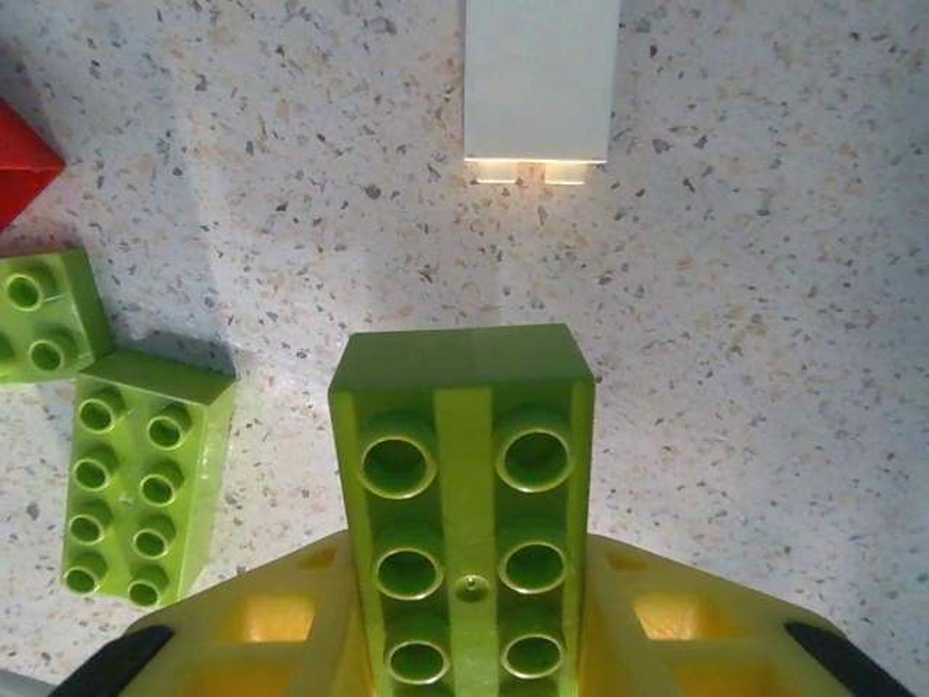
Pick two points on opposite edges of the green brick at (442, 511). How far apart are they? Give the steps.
Physical size ≈ 3.1 cm
Edges: (347, 511), (585, 511)
Size in the image = 585 - 347 = 238 px
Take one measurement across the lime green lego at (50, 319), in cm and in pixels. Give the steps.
Physical size ≈ 3.0 cm
Edges: (43, 255), (58, 377)
Size in the image = √((58 - 43)² + (377 - 255)²) = 123 px
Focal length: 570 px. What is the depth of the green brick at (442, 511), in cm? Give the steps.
Distance = focal length × physical size / size in the image = 570 × 3.1 / 238 = 7.4 cm
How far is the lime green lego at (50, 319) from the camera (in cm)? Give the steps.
Distance = focal length × physical size / size in the image = 570 × 3.0 / 123 = 13.9 cm
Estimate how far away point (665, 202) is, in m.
0.141
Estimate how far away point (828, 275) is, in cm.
14.8
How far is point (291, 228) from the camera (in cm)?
14.2
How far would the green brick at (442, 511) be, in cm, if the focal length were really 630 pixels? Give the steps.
Distance = focal length × physical size / size in the image = 630 × 3.1 / 238 = 8.2 cm
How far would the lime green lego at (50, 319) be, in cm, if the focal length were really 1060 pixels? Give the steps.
Distance = focal length × physical size / size in the image = 1060 × 3.0 / 123 = 25.9 cm
